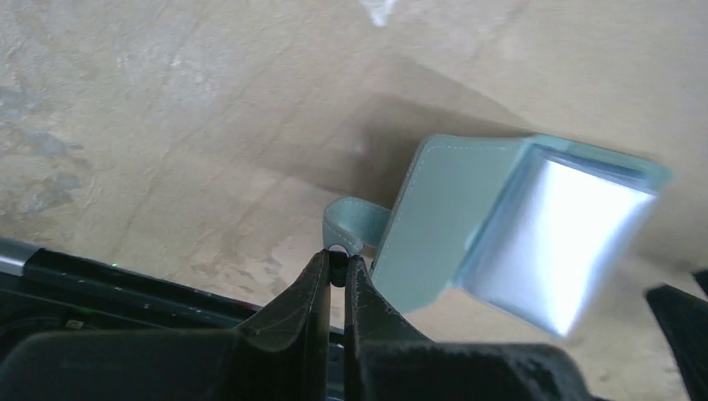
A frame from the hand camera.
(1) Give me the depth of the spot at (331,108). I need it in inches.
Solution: 6.2 inches
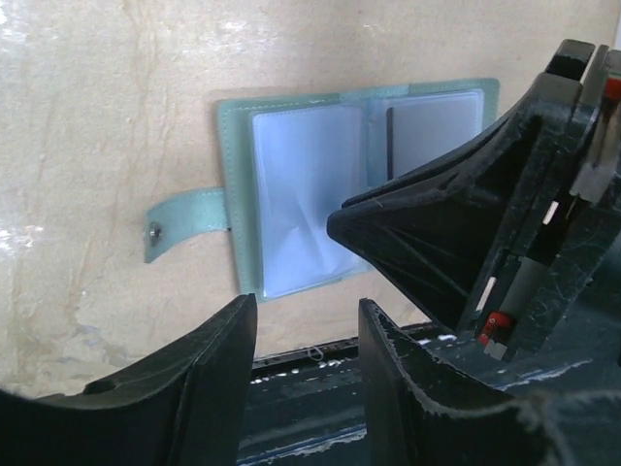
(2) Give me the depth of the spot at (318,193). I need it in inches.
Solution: 8.6 inches
